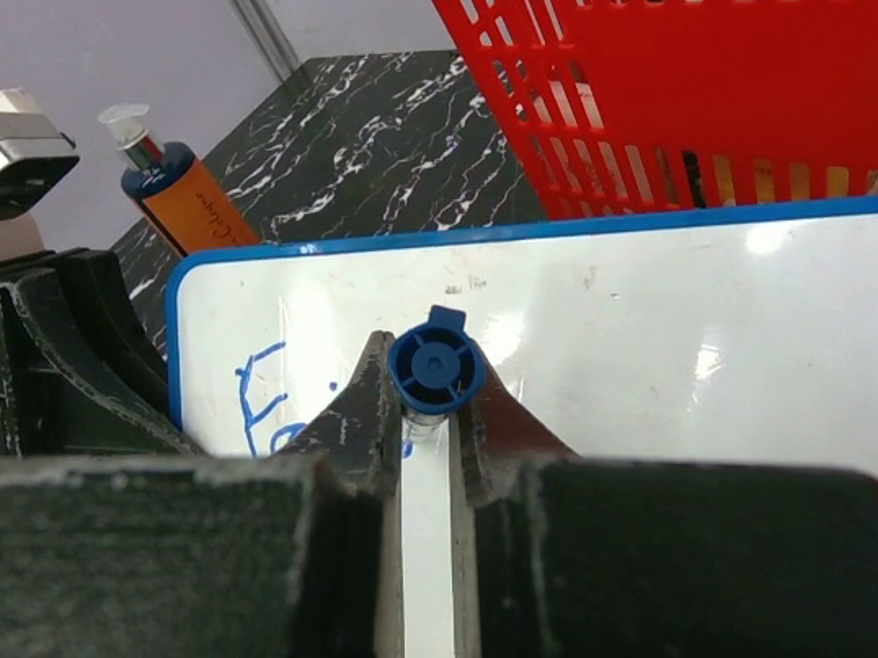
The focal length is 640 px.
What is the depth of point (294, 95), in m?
0.800
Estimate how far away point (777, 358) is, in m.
0.201
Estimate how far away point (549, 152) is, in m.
0.360
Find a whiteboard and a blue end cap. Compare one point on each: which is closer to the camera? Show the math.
Whiteboard: at (780, 332), depth: about 20.1 cm
Blue end cap: at (436, 363), depth: about 9.8 cm
Depths: 9.8 < 20.1
Closer to the camera: blue end cap
